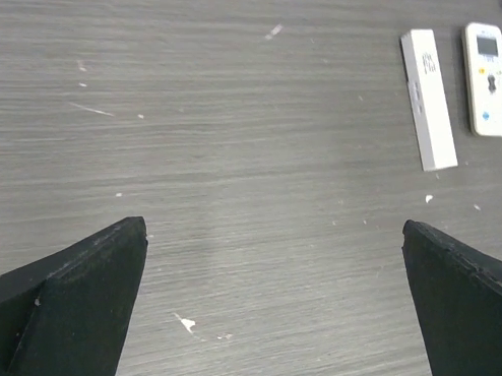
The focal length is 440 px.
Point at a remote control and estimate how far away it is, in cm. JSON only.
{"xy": [483, 36], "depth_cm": 50.7}
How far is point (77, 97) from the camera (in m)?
0.382
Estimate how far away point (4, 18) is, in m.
0.372
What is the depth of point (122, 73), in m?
0.397
